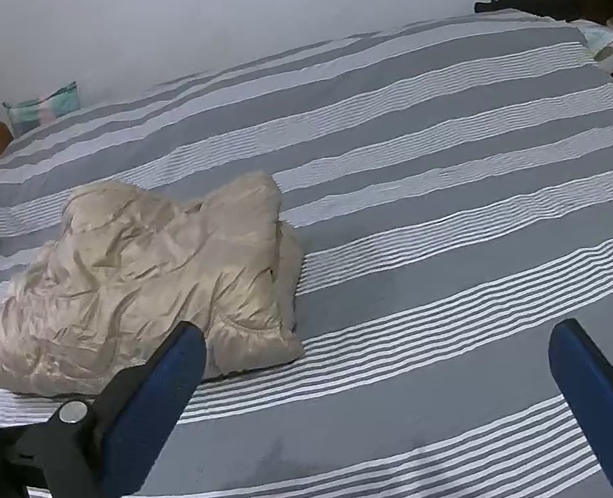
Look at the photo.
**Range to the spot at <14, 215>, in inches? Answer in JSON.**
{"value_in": 41.1}

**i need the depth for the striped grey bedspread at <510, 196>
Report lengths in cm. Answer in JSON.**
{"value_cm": 59.4}

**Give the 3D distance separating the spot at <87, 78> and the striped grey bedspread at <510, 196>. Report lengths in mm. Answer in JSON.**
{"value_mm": 1651}

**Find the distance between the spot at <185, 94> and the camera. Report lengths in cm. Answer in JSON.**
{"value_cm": 119.8}

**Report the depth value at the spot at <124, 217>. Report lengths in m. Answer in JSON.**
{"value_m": 0.492}

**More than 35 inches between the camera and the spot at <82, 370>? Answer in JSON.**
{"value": false}

